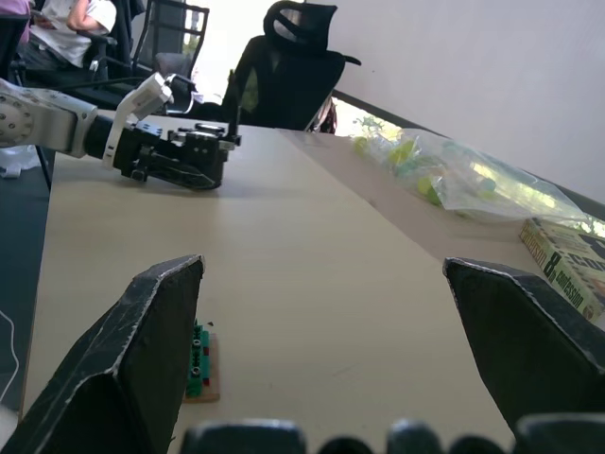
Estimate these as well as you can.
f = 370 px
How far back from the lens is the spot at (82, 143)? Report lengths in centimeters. 40.4 cm or so.
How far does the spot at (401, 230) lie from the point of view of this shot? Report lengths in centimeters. That's 49.0 cm.
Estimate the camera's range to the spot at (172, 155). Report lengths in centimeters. Its depth is about 42.5 cm.
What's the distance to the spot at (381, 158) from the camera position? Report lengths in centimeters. Looks like 74.1 cm.
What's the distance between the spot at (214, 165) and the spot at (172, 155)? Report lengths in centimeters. About 4.8 cm.
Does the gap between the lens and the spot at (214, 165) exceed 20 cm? Yes
